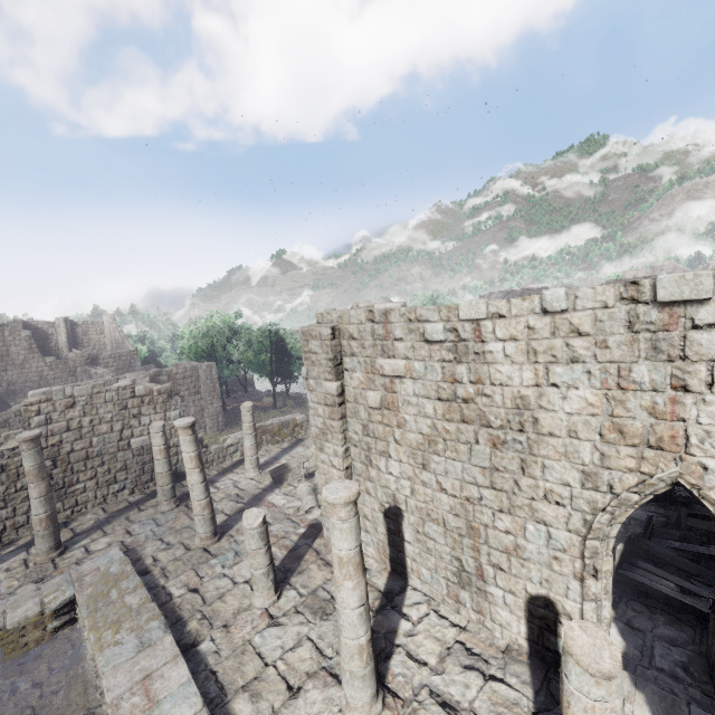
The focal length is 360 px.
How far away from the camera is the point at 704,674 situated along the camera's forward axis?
621 cm

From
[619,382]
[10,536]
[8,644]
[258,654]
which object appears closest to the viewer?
[619,382]

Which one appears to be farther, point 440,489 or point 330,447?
point 330,447

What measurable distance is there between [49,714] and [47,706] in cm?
23

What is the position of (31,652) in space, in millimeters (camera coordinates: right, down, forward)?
(-7401, 6716, 8125)

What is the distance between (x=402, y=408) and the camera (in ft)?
27.3

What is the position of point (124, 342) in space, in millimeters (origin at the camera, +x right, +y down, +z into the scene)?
(-28485, -1844, 43719)

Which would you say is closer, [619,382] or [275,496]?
[619,382]

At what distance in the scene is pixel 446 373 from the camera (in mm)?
7406

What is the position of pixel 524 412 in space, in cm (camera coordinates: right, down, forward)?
(299, 99, 639)

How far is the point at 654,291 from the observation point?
4.92 metres

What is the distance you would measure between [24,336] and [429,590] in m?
45.3

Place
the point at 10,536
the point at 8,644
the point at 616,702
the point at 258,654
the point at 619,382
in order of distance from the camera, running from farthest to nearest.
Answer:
the point at 10,536
the point at 8,644
the point at 258,654
the point at 619,382
the point at 616,702

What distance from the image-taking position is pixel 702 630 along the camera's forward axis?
22.9 feet

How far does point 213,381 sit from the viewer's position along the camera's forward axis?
95.9 feet

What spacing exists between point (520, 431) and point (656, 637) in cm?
503

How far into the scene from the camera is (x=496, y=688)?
20.8 ft

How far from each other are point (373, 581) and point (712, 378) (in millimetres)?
8212

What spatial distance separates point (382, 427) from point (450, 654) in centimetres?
466

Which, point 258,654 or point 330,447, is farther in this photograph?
point 330,447

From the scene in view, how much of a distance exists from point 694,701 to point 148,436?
17426mm

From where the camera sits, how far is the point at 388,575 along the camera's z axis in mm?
9289

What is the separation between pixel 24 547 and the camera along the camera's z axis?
11.8 metres
